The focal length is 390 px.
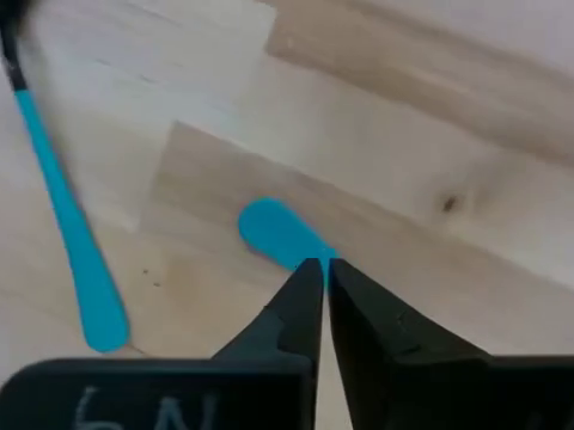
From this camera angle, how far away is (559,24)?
0.355 ft

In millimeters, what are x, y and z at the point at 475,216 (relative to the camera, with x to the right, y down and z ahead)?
(61, 1, 123)

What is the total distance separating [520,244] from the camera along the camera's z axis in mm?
123

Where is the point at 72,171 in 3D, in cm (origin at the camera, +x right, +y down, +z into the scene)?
(-7.6, -1.6, 13.9)

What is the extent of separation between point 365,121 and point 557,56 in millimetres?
58

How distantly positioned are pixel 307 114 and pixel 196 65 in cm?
3.9

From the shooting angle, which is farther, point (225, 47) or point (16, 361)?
point (16, 361)

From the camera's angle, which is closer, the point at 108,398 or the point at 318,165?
the point at 108,398

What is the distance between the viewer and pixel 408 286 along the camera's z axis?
0.132 metres

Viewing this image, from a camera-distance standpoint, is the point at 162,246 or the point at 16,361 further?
the point at 16,361

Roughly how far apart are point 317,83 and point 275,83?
13 millimetres

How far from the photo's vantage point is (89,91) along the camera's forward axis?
0.131 metres

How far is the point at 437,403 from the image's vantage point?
0.156 feet

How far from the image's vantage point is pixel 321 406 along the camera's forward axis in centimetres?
14.8

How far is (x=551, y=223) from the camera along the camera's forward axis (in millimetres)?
121

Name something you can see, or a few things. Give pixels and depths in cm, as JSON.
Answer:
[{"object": "teal spoon handle", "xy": [278, 231], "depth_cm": 13.2}]

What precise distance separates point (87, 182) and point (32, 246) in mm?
36

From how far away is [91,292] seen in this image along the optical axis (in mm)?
147
